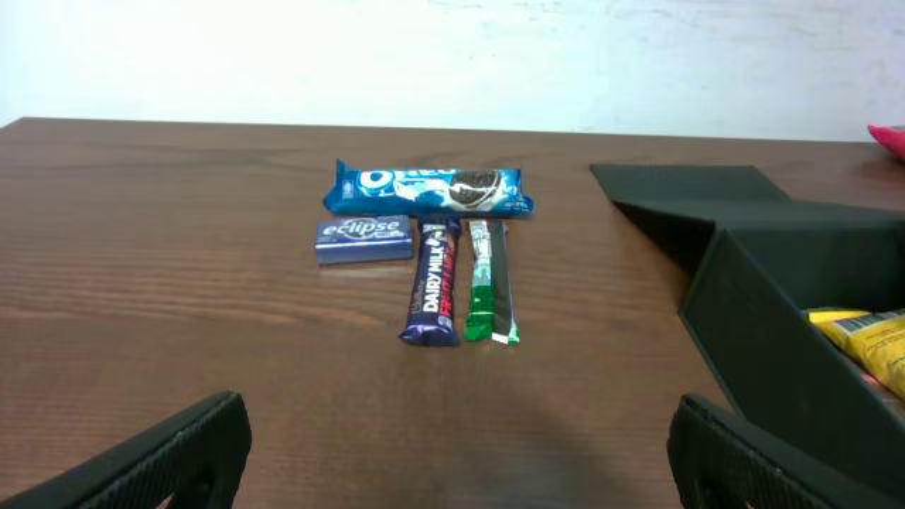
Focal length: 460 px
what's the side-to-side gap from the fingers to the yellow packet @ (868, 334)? 27.1cm right
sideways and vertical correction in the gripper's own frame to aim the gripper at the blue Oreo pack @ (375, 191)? 7.2cm left, then 5.7cm down
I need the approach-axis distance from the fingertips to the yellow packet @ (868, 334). 17.5cm
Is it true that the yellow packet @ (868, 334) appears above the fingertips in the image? yes
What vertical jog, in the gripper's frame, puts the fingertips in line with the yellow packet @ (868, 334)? 10.5cm down
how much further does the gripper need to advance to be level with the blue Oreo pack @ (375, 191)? 32.4cm
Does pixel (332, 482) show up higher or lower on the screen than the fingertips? lower
